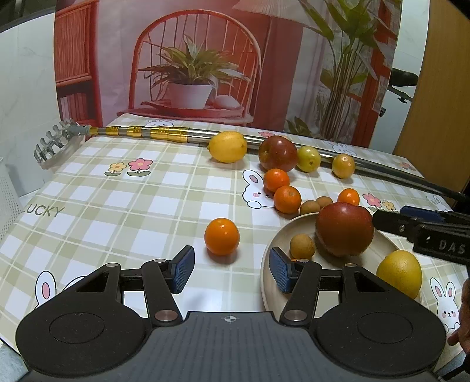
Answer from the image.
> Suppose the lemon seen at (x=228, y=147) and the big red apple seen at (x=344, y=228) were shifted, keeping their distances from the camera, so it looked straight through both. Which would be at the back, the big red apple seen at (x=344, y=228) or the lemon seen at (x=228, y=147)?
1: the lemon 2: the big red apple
1
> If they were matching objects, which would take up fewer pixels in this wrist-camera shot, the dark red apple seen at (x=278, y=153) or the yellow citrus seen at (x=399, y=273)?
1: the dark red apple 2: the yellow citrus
1
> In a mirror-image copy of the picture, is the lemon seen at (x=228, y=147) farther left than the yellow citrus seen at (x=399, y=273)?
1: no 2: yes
1
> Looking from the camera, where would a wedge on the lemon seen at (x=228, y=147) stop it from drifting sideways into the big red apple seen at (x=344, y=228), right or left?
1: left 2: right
2
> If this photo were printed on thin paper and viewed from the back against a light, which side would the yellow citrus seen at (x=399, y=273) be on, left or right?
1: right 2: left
2
